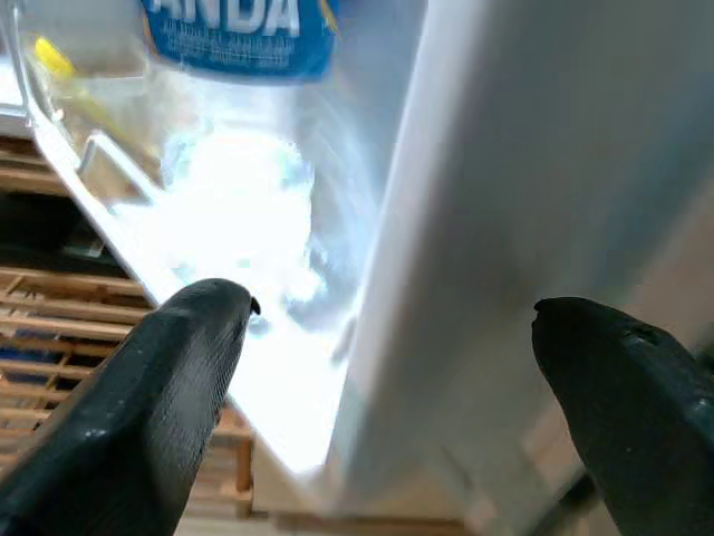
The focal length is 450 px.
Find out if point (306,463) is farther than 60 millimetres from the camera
yes
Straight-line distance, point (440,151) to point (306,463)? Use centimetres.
approximately 10.6 centimetres
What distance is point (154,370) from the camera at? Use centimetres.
approximately 6.2 centimetres
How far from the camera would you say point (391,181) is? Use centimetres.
approximately 7.7 centimetres
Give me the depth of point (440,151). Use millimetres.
approximately 69 millimetres
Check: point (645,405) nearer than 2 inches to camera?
no
